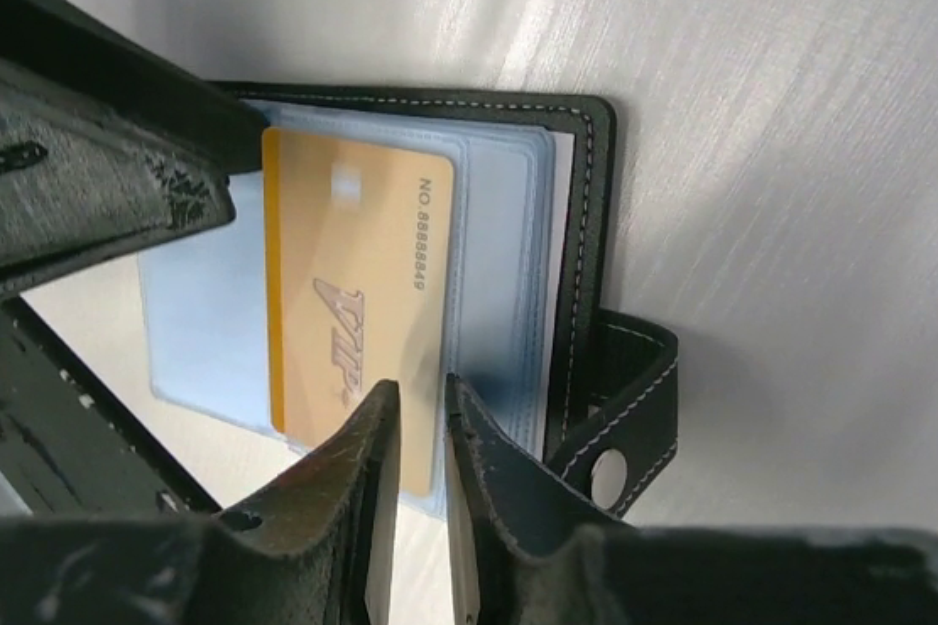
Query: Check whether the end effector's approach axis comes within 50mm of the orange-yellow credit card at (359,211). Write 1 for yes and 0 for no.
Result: 1
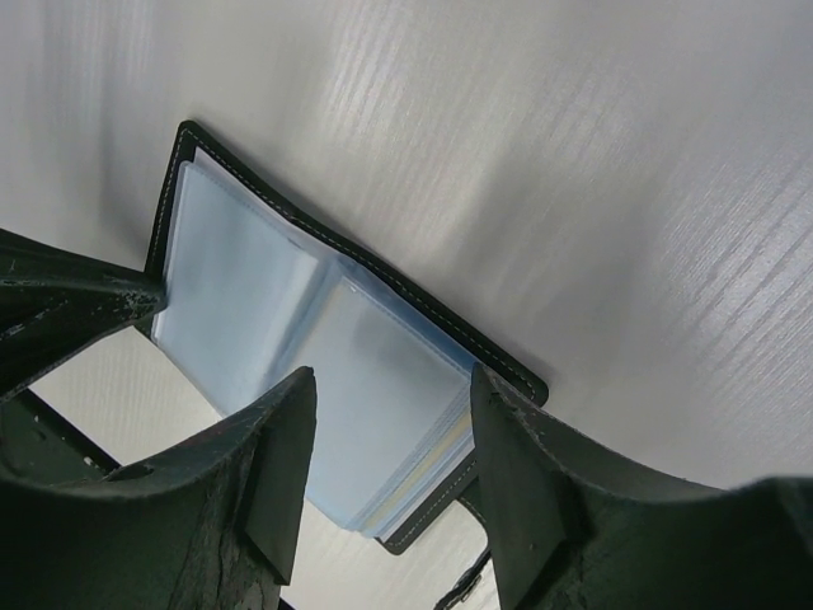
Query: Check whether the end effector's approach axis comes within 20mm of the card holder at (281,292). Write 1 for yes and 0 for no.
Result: 0
